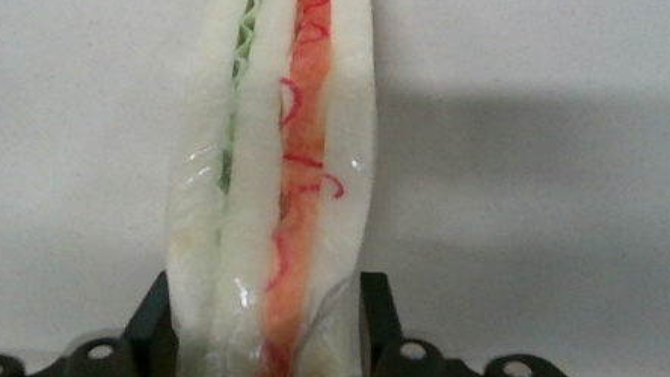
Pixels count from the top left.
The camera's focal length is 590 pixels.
sandwich pixel: 275,193
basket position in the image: basket not found
